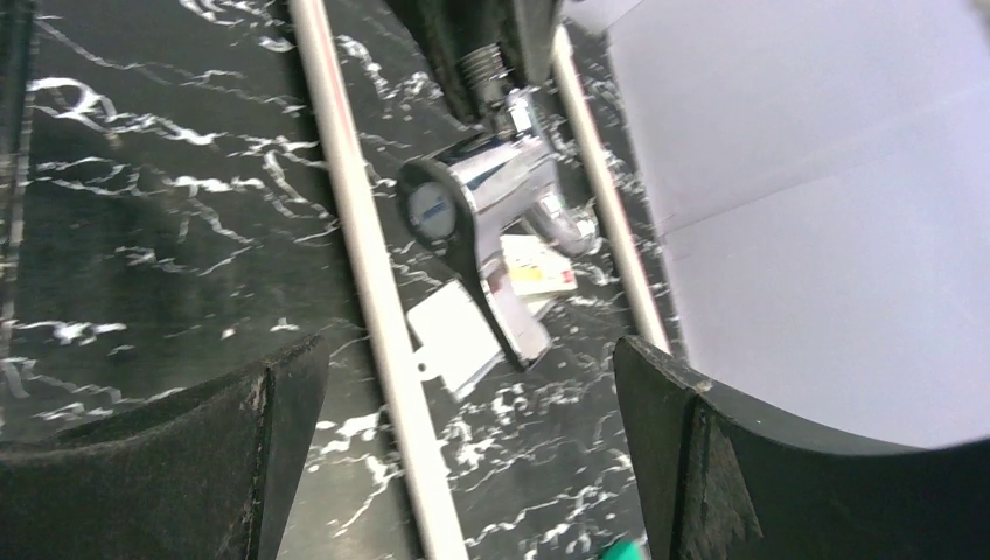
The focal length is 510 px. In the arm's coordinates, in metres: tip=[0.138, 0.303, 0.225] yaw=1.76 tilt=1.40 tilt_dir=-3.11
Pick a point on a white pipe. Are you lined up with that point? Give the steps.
White pipe: at (441, 536)
Where the gripper would land if lowered straight down: (469, 345)
Gap right in the picture ~ 0.140 m (measured parallel to the ground, though from here the point appears left of the landing spot)
Gap up in the picture ~ -0.049 m
Picture right, in the arm's axes = (cos(yaw), sin(yaw)) = (cos(1.76), sin(1.76)) = (-0.188, 0.982)
Picture up, in the arm's axes = (-sin(yaw), cos(yaw)) = (-0.982, -0.188)
Move = gap right * picture right + gap up * picture up = 0.140 * (-0.188, 0.982) + (-0.049) * (-0.982, -0.188) = (0.022, 0.147) m
Goal = tip + move = (0.138, 0.303) + (0.022, 0.147) = (0.160, 0.450) m
Distance to move = sqrt(0.022**2 + 0.147**2) = 0.149 m
Lined up (within 0.02 m)? 0.149 >= 0.02, so no
